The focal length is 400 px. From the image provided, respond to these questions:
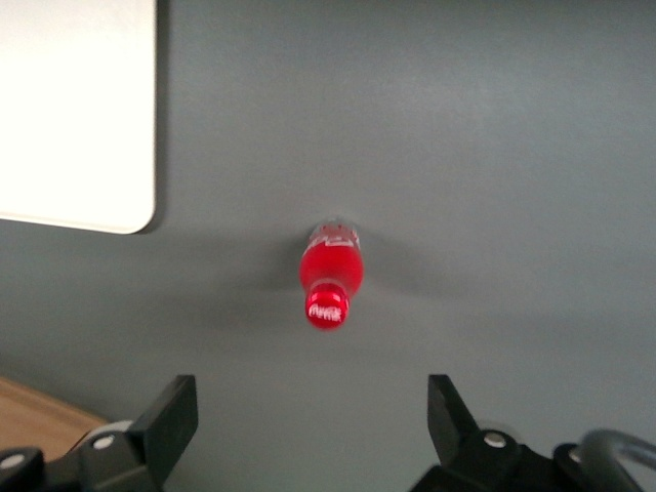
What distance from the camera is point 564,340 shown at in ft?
1.420

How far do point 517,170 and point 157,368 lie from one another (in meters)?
0.445

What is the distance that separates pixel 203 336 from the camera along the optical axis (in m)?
0.439

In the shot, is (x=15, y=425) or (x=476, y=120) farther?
(x=15, y=425)

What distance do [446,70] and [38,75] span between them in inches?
15.48

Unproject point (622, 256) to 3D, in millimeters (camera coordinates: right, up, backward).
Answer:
(304, -11, -410)

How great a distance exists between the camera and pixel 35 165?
0.395 metres

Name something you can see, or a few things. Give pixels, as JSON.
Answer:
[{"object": "bottle", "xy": [330, 278]}]

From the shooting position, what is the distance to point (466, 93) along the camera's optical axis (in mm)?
379

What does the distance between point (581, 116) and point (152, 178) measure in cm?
42.9

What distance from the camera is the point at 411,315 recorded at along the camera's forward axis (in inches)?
16.85

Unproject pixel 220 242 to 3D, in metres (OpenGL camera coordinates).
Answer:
(-0.117, 0.004, -0.413)

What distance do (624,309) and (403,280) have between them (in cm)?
24.4

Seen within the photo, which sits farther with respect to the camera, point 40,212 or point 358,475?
point 358,475

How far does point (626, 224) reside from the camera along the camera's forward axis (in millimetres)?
403

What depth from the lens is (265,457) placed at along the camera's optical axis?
47.7 cm

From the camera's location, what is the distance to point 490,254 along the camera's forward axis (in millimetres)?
412

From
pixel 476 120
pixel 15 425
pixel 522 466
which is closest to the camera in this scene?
pixel 522 466
